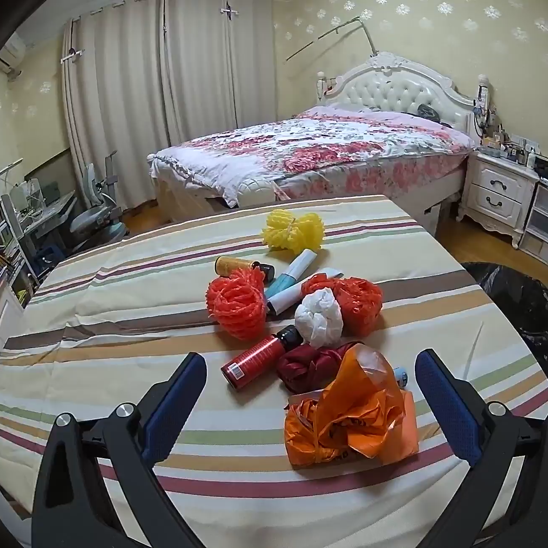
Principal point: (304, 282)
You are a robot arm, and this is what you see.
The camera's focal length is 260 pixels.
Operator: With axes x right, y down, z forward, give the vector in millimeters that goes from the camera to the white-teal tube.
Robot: (-21, -9, 275)
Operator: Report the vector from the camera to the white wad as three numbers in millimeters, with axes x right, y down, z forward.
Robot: (7, 26, 191)
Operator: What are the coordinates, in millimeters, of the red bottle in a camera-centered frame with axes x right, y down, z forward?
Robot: (-37, 57, 187)
